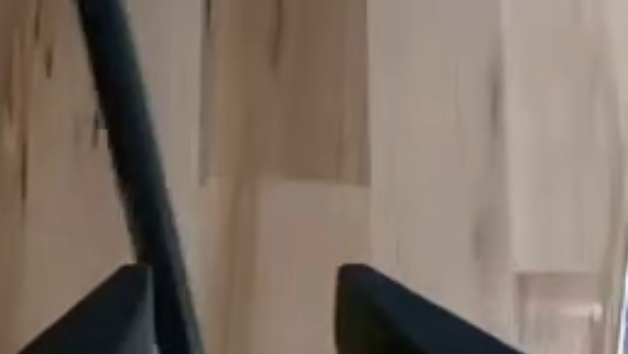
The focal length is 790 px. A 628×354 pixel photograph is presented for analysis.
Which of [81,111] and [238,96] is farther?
[238,96]

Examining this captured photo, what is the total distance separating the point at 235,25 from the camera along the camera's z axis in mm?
170

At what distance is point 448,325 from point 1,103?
0.301ft

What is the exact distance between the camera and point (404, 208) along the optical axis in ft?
0.626

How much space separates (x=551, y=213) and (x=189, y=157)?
0.105m

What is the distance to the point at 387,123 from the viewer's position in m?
0.191

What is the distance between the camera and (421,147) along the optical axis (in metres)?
0.196

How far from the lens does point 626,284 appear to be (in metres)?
0.232

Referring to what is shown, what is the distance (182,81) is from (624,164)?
13.7 cm

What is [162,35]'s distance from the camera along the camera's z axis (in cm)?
16.0

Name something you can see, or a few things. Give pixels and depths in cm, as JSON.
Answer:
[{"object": "black handle", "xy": [130, 184], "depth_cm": 12.4}]

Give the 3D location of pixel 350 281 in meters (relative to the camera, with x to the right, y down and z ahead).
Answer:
(0.004, 0.013, 0.104)

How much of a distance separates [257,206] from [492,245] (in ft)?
0.221

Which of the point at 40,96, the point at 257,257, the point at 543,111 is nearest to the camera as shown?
the point at 40,96

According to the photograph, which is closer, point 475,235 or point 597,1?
point 475,235

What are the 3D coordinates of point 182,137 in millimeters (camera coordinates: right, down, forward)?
(-27, -8, 160)

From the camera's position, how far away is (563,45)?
0.229m

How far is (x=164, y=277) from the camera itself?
0.410 ft
